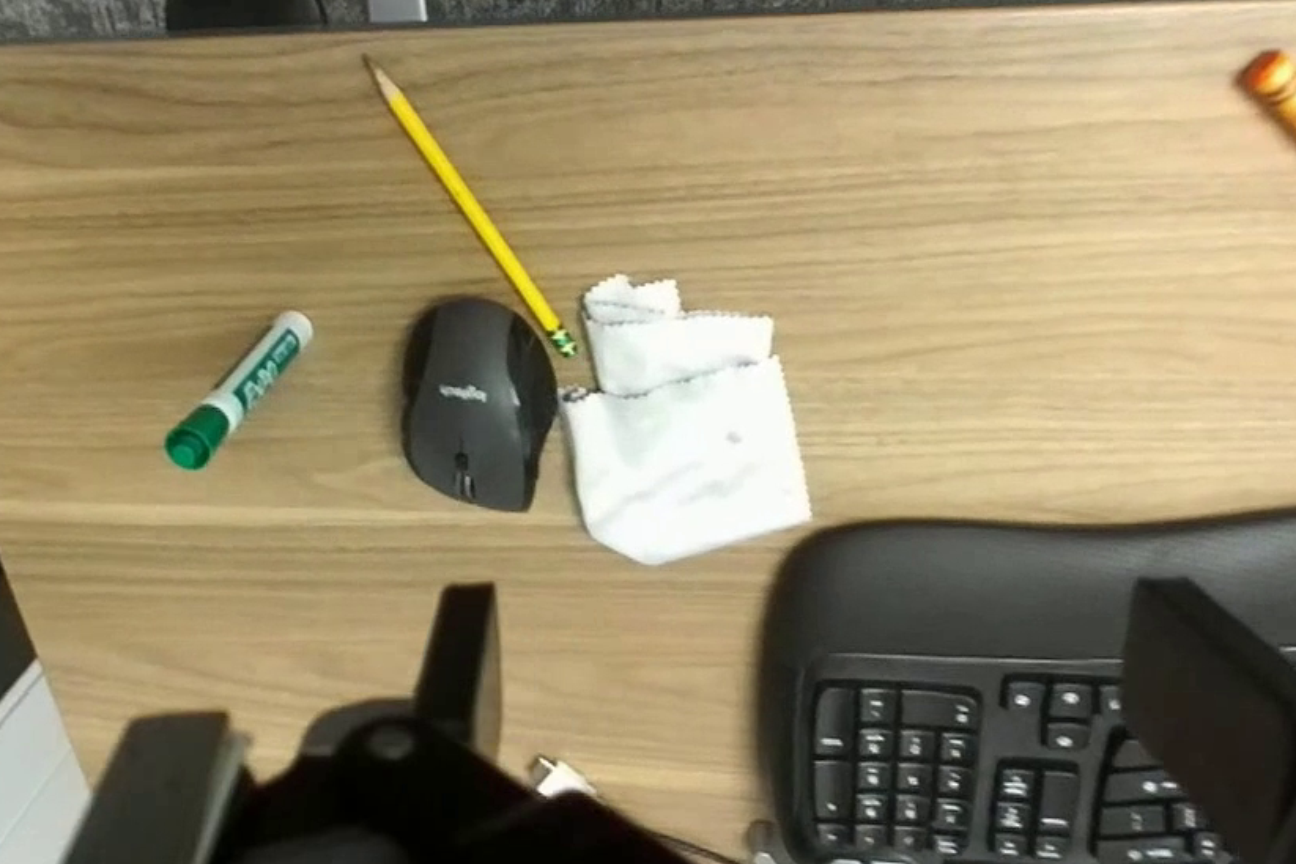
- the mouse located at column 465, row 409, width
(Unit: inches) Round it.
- roughly 3in
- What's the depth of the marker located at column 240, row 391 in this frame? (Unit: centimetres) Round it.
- Approximately 46cm.
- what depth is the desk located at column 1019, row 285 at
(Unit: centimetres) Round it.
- 47cm or so.
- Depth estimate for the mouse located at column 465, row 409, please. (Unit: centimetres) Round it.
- About 49cm.
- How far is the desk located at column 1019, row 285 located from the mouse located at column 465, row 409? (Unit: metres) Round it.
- Estimated: 0.23m.
